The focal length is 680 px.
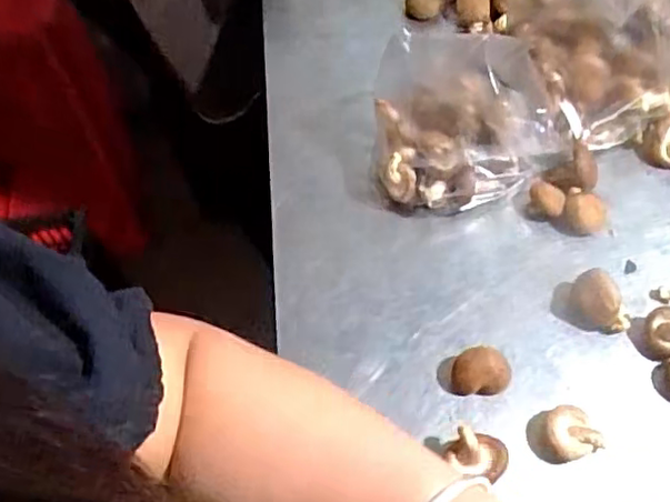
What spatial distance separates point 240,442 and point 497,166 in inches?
17.08

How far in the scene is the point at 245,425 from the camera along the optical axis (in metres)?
0.32

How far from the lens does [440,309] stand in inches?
24.60

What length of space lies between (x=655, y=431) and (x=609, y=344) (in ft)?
0.27

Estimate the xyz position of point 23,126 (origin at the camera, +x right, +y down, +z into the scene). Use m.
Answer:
(-0.610, -0.245, 1.375)

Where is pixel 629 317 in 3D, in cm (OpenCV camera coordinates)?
(26.1, 5.9, 59.2)

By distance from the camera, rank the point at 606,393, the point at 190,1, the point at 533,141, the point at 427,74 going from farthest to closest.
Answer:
the point at 190,1
the point at 427,74
the point at 533,141
the point at 606,393

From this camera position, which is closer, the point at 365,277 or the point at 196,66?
the point at 365,277

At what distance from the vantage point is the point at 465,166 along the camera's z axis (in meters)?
0.66

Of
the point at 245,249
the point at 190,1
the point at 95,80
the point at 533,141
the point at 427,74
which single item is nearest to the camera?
the point at 533,141

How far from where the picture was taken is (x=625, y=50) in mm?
675

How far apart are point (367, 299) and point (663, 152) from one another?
1.118 feet

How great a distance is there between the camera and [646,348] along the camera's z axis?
0.58m

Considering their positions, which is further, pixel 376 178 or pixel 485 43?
pixel 376 178

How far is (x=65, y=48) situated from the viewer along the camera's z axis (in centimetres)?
119.8

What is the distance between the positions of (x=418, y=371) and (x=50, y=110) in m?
1.03

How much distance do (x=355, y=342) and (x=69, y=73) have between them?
2.922ft

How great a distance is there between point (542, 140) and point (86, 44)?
0.84m

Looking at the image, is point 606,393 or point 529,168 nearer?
point 606,393

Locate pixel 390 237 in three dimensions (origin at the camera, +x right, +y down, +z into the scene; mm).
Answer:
(56, -14, 686)

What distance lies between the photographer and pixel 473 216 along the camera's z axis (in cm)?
69.8

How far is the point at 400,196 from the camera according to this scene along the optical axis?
0.70 meters

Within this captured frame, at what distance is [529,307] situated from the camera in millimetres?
624
